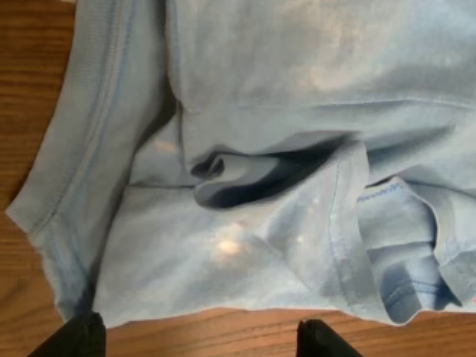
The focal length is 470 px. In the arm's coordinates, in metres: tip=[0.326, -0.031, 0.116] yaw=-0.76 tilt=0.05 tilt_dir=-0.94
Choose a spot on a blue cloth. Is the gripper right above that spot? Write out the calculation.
Blue cloth: pixel (354, 138)
Spot straight below the gripper: (188, 123)
Gap right in the image ≈ 0.075 m
Gap up in the image ≈ -0.010 m
Image right, in the arm's axes = (cos(yaw), sin(yaw)) = (cos(-0.76), sin(-0.76)) = (0.725, -0.689)
Image up, in the arm's axes = (-sin(yaw), cos(yaw)) = (0.689, 0.725)
Move = gap right × image right + gap up × image up = 0.075 × (0.725, -0.689) + (-0.010) × (0.689, 0.725) = (0.047, -0.059) m
Target = tip + move = (0.326, -0.031) + (0.047, -0.059) = (0.373, -0.090) m
Length of the move = √(0.047² + (-0.059)²) = 0.075 m
Lined up (within 0.02 m)? 0.075 ≥ 0.02, so no
